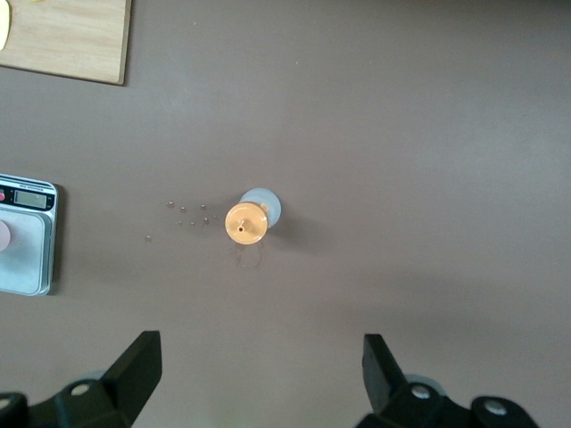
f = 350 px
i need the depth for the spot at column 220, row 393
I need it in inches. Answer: 25.4 inches
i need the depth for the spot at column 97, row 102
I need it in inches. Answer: 22.7 inches
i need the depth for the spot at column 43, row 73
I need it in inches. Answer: 22.6 inches
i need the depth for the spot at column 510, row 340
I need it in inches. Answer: 23.8 inches
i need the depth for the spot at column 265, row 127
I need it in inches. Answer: 22.5 inches
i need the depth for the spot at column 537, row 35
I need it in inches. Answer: 21.1 inches
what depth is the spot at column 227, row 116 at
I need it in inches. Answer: 22.5 inches
